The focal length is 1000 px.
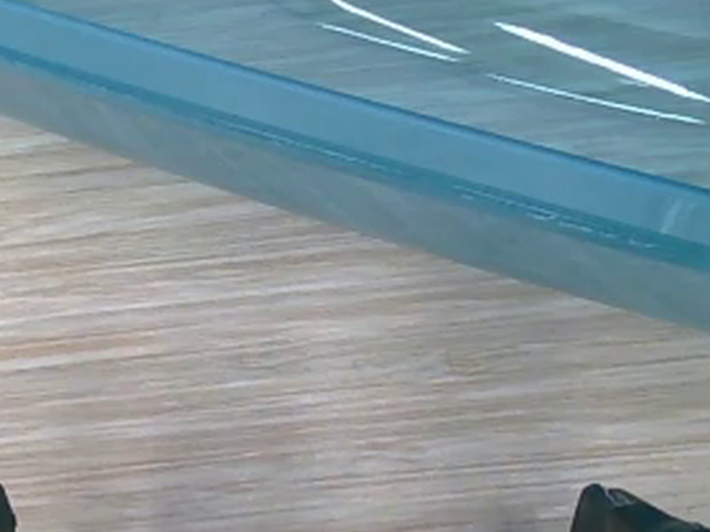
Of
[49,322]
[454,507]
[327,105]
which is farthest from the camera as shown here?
[49,322]

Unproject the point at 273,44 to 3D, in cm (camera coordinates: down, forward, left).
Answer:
(-4.9, 23.1, 1.9)

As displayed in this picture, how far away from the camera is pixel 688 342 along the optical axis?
0.196 meters

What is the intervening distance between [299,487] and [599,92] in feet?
0.350

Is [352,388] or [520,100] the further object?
[520,100]

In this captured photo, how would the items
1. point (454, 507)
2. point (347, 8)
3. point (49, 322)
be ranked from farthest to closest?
point (347, 8), point (49, 322), point (454, 507)

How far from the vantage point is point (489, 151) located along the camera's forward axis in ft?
0.449

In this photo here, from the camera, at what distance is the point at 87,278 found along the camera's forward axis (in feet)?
0.679

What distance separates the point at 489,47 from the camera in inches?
8.99

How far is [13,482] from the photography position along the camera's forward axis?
186 mm

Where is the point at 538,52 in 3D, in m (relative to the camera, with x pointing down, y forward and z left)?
(-0.046, 0.227, -0.040)

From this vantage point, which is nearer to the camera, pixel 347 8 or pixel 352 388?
pixel 352 388

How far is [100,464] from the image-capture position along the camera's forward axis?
18.7 cm

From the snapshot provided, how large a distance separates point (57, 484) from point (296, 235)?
70 mm

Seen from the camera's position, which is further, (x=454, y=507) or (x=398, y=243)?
(x=398, y=243)

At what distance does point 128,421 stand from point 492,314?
75 millimetres

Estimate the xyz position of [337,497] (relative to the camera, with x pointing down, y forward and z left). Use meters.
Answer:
(0.043, 0.182, 0.003)

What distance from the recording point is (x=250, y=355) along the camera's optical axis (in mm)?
197

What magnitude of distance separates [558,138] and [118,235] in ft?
0.312

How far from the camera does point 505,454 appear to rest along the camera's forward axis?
0.609 ft

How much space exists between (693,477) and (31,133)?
15.7cm

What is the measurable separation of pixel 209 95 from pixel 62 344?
80mm

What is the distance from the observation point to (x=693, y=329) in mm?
197
